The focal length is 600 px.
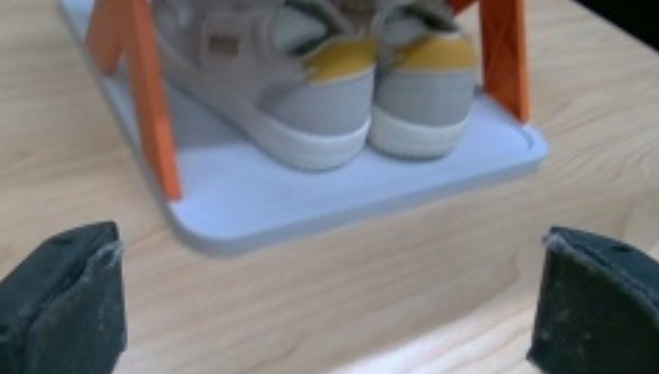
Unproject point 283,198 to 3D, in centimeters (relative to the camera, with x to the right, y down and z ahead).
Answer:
(-2.4, 0.6, 30.3)

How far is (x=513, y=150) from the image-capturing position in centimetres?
37.8

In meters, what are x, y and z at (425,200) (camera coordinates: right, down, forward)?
(0.051, 0.008, 0.337)

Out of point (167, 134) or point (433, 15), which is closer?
point (167, 134)

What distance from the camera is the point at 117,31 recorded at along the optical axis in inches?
11.51

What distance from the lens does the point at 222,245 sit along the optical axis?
27.1 centimetres

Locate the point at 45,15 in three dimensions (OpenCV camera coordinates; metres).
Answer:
(-0.191, -0.115, 0.394)

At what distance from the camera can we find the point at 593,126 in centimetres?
44.4

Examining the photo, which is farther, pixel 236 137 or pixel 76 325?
pixel 236 137

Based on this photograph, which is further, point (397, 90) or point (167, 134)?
point (397, 90)

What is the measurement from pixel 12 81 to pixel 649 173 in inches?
15.82

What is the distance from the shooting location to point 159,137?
0.269m

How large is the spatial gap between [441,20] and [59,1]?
255 millimetres

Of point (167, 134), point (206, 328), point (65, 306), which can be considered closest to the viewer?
point (65, 306)

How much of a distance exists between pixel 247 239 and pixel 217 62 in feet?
0.332

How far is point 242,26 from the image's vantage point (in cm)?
30.8

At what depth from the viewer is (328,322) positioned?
26.1 cm

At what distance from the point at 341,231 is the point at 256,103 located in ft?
0.258

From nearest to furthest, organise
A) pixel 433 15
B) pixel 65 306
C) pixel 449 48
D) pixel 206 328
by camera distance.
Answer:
pixel 65 306 < pixel 206 328 < pixel 449 48 < pixel 433 15

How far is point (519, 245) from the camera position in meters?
0.329

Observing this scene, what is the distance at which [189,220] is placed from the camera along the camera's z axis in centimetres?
27.1

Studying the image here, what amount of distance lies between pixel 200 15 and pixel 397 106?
116 millimetres

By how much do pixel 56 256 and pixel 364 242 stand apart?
0.757 ft
